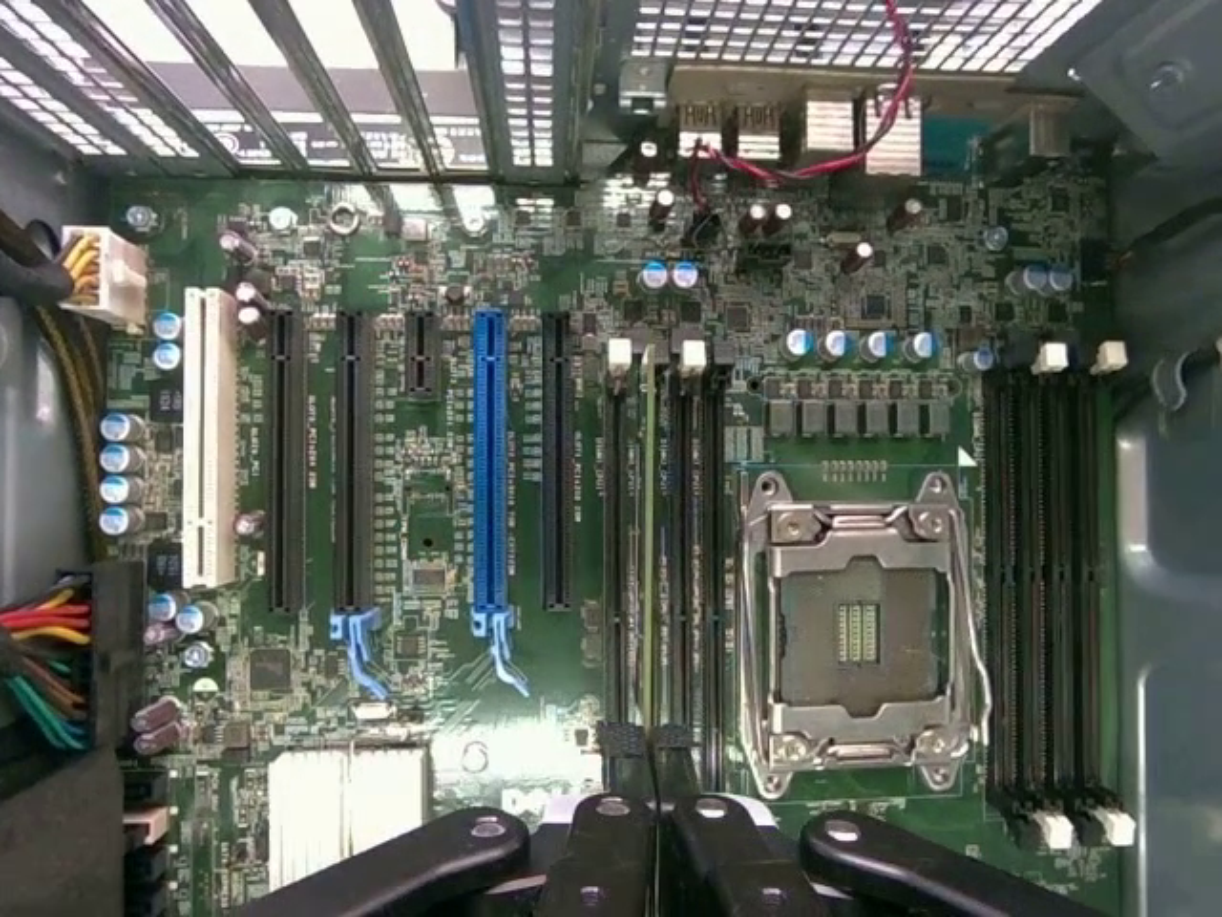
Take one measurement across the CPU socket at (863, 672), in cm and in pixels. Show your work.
Physical span ≈ 8.3 cm
Edges: (857, 505), (867, 765)
Span in pixels = √((867 − 857)² + (765 − 505)²) = 260 px
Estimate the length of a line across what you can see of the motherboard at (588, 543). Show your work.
Physical span ≈ 31.7 cm
Edges: (113, 551), (1108, 535)
Span in pixels = √((1108 − 113)² + (551 − 535)²) = 995 px
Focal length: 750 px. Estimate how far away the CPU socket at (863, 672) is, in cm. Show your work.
Depth = focal length × physical span ÷ span in pixels = 750 × 8.3 ÷ 260 = 23.9 cm
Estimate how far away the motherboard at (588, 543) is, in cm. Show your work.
Depth = focal length × physical span ÷ span in pixels = 750 × 31.7 ÷ 995 = 23.9 cm
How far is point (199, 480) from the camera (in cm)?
21.6
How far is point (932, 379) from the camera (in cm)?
24.6
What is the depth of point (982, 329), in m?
0.248
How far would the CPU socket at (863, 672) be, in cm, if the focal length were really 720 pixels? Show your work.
Depth = focal length × physical span ÷ span in pixels = 720 × 8.3 ÷ 260 = 23.0 cm
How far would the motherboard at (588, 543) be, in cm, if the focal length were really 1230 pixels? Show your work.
Depth = focal length × physical span ÷ span in pixels = 1230 × 31.7 ÷ 995 = 39.2 cm
